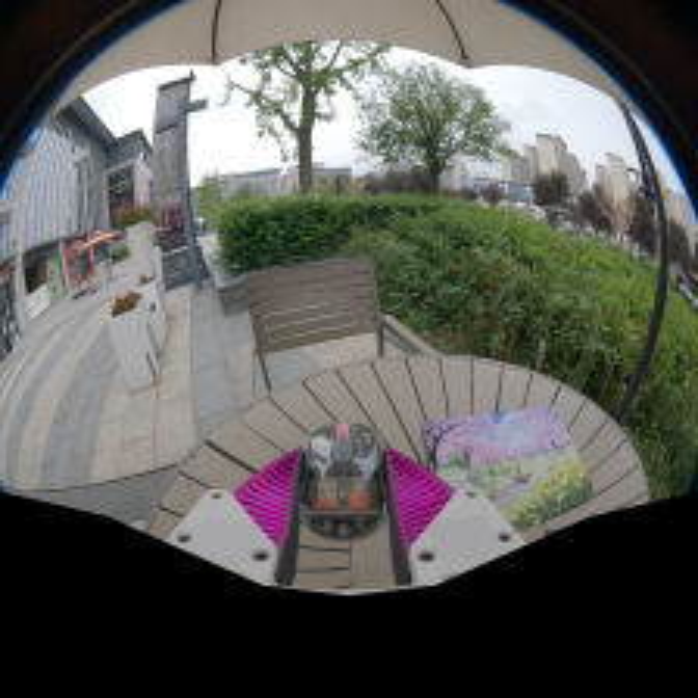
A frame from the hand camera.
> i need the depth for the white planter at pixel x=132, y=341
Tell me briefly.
Looks like 1.647 metres.
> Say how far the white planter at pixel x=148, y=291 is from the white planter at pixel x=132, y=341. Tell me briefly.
Looks like 1.029 metres.
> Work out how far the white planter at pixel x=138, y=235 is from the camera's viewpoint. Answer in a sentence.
I'd estimate 3.518 metres.
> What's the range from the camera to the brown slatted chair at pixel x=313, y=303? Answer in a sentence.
It's 1.008 metres away.
